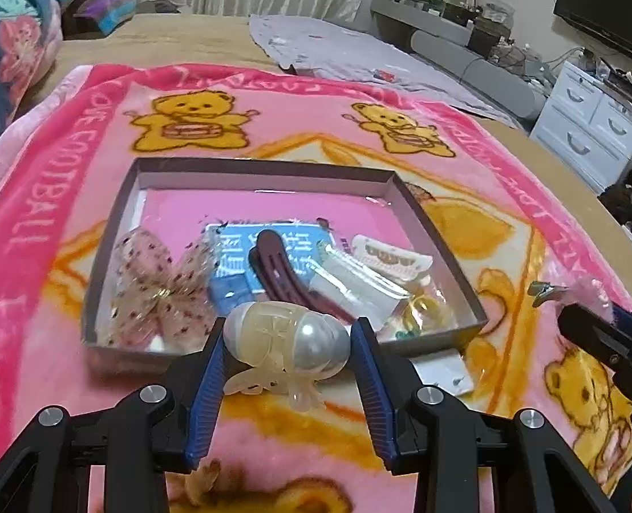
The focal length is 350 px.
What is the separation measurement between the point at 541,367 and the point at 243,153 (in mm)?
427

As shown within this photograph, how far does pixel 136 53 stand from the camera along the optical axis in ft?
2.340

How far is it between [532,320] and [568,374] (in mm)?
78

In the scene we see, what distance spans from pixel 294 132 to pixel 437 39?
208.4 cm

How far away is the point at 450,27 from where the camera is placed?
1882 millimetres

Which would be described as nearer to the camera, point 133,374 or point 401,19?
point 133,374

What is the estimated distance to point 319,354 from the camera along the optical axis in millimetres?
95

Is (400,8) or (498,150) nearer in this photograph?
(498,150)

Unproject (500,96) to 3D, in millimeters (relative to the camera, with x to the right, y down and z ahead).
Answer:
(1014, -847, 1567)

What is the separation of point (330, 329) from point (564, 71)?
1.903 metres

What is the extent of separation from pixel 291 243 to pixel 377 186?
6.01 inches

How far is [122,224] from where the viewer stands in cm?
28.0

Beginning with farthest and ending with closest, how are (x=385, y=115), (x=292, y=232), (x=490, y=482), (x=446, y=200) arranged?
(x=385, y=115), (x=446, y=200), (x=292, y=232), (x=490, y=482)

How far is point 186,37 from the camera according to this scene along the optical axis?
886mm

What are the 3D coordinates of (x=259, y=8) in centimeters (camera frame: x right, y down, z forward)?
(-38.9, -186.3, 214.5)

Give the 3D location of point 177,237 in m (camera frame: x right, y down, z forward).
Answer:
(-0.127, -0.017, 0.305)

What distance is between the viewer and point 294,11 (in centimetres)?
226.4

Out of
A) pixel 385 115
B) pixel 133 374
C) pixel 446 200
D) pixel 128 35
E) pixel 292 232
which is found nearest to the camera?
pixel 133 374

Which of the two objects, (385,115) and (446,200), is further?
(385,115)

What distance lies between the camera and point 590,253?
48.7 centimetres

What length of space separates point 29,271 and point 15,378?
0.108 m

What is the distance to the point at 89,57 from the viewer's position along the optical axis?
2.176 feet

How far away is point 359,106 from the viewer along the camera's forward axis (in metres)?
0.657
